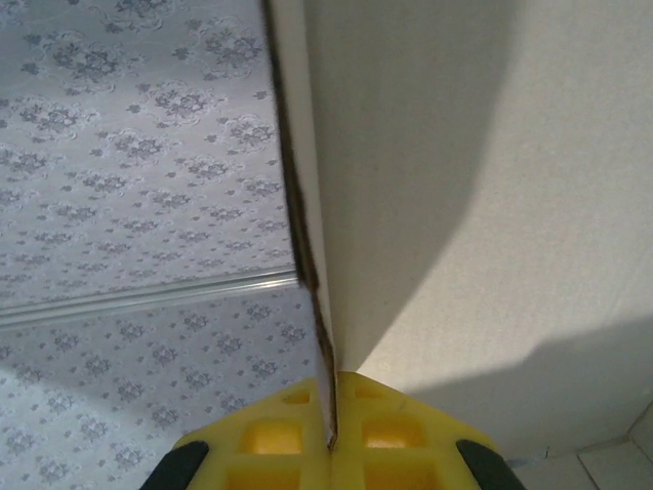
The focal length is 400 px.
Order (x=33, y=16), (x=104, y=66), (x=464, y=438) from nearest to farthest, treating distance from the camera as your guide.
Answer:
(x=464, y=438)
(x=33, y=16)
(x=104, y=66)

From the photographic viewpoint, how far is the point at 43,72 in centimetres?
35.5

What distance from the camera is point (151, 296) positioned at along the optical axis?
0.834 m

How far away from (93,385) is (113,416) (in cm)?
7.5

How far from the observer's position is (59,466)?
0.715 metres

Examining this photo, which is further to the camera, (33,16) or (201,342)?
(201,342)

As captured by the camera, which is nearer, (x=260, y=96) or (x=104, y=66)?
(x=104, y=66)

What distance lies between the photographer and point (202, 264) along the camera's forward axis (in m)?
0.777

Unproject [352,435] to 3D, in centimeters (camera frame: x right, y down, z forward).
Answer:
(0.4, 3.2, 6.7)

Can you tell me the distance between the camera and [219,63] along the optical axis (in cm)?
37.6

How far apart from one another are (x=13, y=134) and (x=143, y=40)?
0.190 m

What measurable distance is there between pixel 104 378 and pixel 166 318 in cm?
16.0

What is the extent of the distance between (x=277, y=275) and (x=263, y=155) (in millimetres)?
386

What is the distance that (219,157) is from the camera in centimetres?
49.9

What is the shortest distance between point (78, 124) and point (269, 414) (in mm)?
451

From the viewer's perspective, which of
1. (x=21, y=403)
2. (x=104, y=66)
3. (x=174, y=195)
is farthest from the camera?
(x=21, y=403)

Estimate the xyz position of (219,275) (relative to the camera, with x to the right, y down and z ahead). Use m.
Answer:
(-0.223, 0.063, 0.837)

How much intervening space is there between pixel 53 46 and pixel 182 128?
0.136 m

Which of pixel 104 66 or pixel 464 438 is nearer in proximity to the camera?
pixel 464 438

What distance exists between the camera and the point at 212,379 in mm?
781

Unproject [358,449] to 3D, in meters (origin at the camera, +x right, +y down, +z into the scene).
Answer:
(0.005, 0.032, 0.063)

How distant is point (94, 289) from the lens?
794 mm

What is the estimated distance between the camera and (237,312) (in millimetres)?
838
